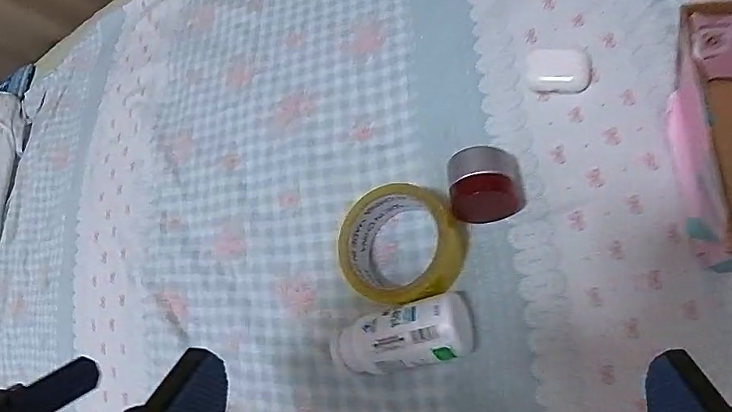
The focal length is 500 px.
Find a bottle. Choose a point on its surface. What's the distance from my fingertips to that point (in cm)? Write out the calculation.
Where the fingertips would meet: pixel (438, 349), depth ~ 12.9 cm
Bottle: pixel (430, 331), depth ~ 35.3 cm
Ahead = object depth - fingertip depth = 35.3 - 12.9 = 22.4 cm
Right of the fingertips ~ -0.4 cm
Down from the fingertips ~ 5.0 cm
Straight-line distance = sqrt(ahead**2 + right**2 + down**2) = sqrt(22.4**2 + (-0.4)**2 + 5.0**2) = 23.0 cm
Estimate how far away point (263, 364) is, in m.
0.426
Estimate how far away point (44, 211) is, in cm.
63.2
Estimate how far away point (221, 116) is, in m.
0.533
